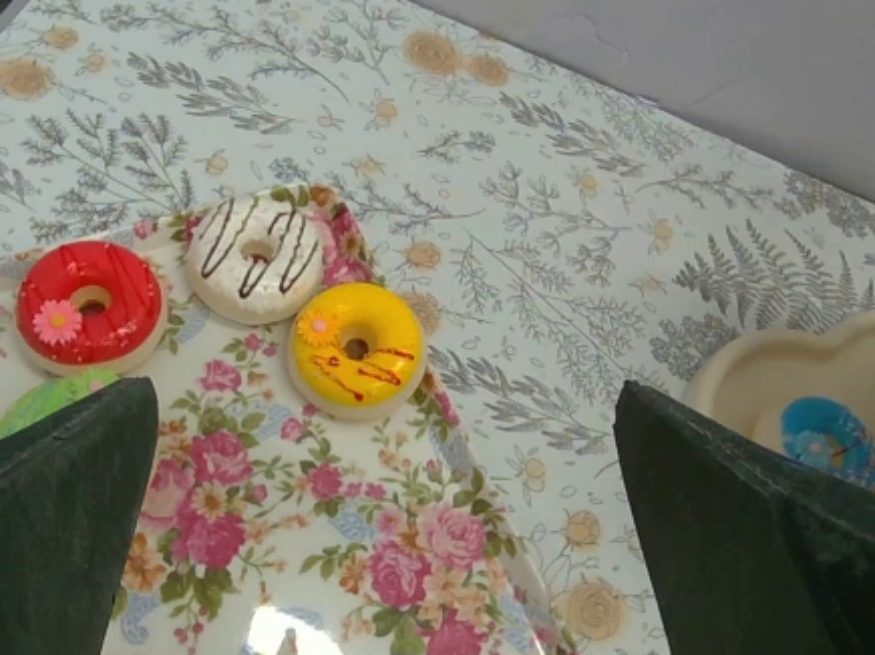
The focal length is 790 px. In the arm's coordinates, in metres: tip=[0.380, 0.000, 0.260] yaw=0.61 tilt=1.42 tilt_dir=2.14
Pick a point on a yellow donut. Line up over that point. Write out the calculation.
Yellow donut: pixel (359, 358)
Where the gripper would land: (252, 613)
Offset right in the picture ≈ 0.040 m
Offset up in the picture ≈ 0.121 m
Picture right, in the arm's axes = (cos(yaw), sin(yaw)) = (cos(0.61), sin(0.61)) = (0.820, 0.573)
Picture up, in the arm's axes = (-sin(yaw), cos(yaw)) = (-0.573, 0.820)
Move = offset right × picture right + offset up × picture up = 0.040 × (0.820, 0.573) + 0.121 × (-0.573, 0.820) = (-0.037, 0.122) m
Goal = tip + move = (0.380, 0.000) + (-0.037, 0.122) = (0.343, 0.122) m
Distance to move = √((-0.037)² + 0.122²) = 0.127 m
Already lined up (within 0.02 m)? 0.127 ≥ 0.02, so no
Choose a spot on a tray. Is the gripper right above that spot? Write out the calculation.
Tray: pixel (336, 605)
Where the gripper would land: (252, 613)
Offset right in the picture ≈ 0.038 m
Offset up in the picture ≈ 0.005 m
Picture right, in the arm's axes = (cos(yaw), sin(yaw)) = (cos(0.61), sin(0.61)) = (0.820, 0.573)
Picture up, in the arm's axes = (-sin(yaw), cos(yaw)) = (-0.573, 0.820)
Move = offset right × picture right + offset up × picture up = 0.038 × (0.820, 0.573) + 0.005 × (-0.573, 0.820) = (0.028, 0.026) m
Goal = tip + move = (0.380, 0.000) + (0.028, 0.026) = (0.408, 0.026) m
Distance to move = √(0.028² + 0.026²) = 0.038 m
Lined up (within 0.02 m)? 0.038 ≥ 0.02, so no
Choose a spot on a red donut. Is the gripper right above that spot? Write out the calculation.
Red donut: pixel (91, 300)
Where the gripper would land: (252, 613)
Offset right in the picture ≈ -0.091 m
Offset up in the picture ≈ 0.130 m
Picture right, in the arm's axes = (cos(yaw), sin(yaw)) = (cos(0.61), sin(0.61)) = (0.820, 0.573)
Picture up, in the arm's axes = (-sin(yaw), cos(yaw)) = (-0.573, 0.820)
Move = offset right × picture right + offset up × picture up = -0.091 × (0.820, 0.573) + 0.130 × (-0.573, 0.820) = (-0.149, 0.054) m
Goal = tip + move = (0.380, 0.000) + (-0.149, 0.054) = (0.231, 0.054) m
Distance to move = √((-0.149)² + 0.054²) = 0.158 m
Lined up (within 0.02 m)? 0.158 ≥ 0.02, so no
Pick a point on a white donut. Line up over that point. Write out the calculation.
White donut: pixel (256, 264)
Where the gripper would land: (252, 613)
Offset right in the picture ≈ -0.017 m
Offset up in the picture ≈ 0.159 m
Picture right, in the arm's axes = (cos(yaw), sin(yaw)) = (cos(0.61), sin(0.61)) = (0.820, 0.573)
Picture up, in the arm's axes = (-sin(yaw), cos(yaw)) = (-0.573, 0.820)
Move = offset right × picture right + offset up × picture up = -0.017 × (0.820, 0.573) + 0.159 × (-0.573, 0.820) = (-0.105, 0.121) m
Goal = tip + move = (0.380, 0.000) + (-0.105, 0.121) = (0.275, 0.121) m
Distance to move = √((-0.105)² + 0.121²) = 0.160 m
Already lined up (within 0.02 m)? 0.160 ≥ 0.02, so no
